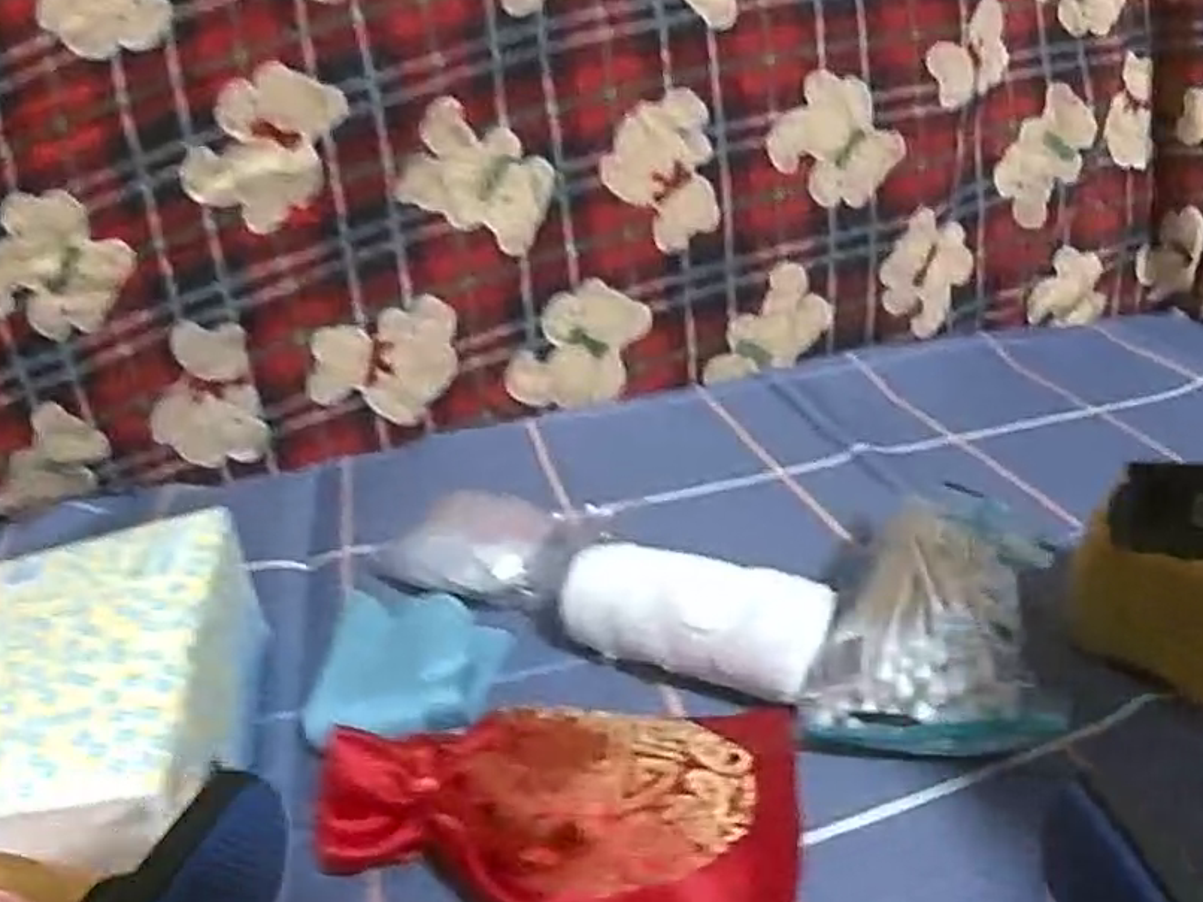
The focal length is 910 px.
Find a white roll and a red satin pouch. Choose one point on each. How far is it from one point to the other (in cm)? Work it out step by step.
White roll: at (750, 632), depth ≈ 24.5 cm
Red satin pouch: at (617, 841), depth ≈ 17.8 cm
Gap in the image plane ≈ 4.8 cm
Depth gap = 24.5 - 17.8 = 6.7 cm
Distance = √(gap in the image plane² + depth gap²) = √(4.8² + 6.7²) = 8.2 cm
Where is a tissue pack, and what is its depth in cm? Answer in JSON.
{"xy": [87, 693], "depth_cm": 18.1}
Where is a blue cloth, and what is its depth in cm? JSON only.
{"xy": [409, 666], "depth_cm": 25.2}
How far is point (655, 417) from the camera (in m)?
0.442
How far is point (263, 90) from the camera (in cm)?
33.2
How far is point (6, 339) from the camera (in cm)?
33.2
